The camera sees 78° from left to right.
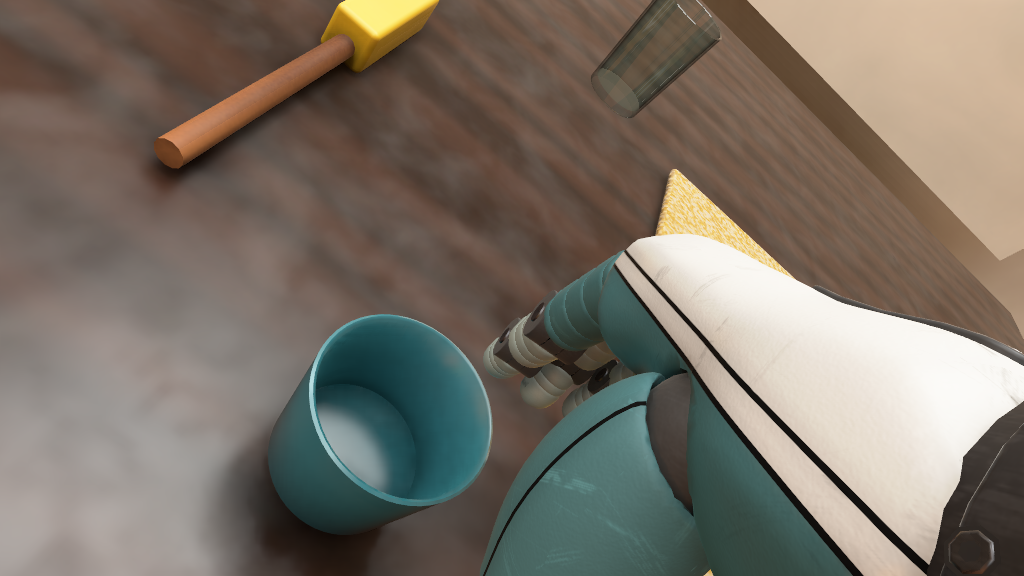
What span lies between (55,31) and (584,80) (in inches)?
16.67

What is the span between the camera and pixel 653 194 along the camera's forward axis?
0.551 m

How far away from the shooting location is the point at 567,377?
8.42 inches

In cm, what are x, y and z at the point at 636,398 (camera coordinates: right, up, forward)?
(1.8, -1.6, 9.0)

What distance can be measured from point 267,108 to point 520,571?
281mm

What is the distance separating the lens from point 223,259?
267mm

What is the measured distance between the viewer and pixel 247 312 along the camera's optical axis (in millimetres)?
260

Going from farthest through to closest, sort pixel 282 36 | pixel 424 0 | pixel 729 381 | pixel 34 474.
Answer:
1. pixel 424 0
2. pixel 282 36
3. pixel 34 474
4. pixel 729 381

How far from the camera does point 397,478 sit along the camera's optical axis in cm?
25.1

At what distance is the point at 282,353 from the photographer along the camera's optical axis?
26.0 cm

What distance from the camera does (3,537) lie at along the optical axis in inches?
7.03

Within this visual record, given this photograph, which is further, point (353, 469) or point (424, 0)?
point (424, 0)

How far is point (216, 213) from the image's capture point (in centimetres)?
27.7

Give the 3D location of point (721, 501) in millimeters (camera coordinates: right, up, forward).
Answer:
(23, -24, 70)

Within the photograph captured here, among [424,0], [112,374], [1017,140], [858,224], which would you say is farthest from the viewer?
[1017,140]

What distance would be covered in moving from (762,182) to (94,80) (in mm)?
673

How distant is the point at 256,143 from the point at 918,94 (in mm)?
1250

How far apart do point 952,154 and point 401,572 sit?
1.354m

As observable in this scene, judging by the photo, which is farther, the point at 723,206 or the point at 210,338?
the point at 723,206

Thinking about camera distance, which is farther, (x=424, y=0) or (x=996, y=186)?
(x=996, y=186)

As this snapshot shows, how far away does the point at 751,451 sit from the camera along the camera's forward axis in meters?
0.068

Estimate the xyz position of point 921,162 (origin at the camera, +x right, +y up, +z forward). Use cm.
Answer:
(79.7, 24.4, 122.7)

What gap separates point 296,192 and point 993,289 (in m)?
2.033
